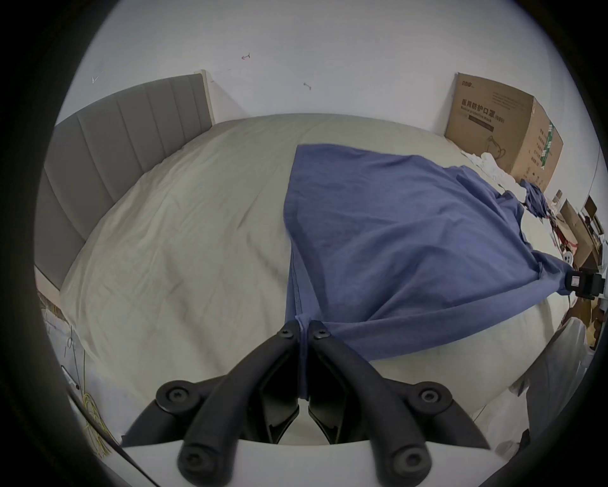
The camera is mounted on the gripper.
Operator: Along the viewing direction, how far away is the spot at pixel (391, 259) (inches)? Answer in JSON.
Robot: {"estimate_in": 7.3}
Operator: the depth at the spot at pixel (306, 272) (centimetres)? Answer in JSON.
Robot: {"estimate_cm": 18.5}
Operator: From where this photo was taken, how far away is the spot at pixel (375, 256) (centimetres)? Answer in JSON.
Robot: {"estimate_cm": 19.3}
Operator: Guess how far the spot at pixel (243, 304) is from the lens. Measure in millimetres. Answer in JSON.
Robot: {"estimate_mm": 164}
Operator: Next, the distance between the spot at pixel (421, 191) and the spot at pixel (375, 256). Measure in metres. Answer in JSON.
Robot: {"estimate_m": 0.199}
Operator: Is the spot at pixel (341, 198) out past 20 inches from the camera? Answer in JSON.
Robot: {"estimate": false}
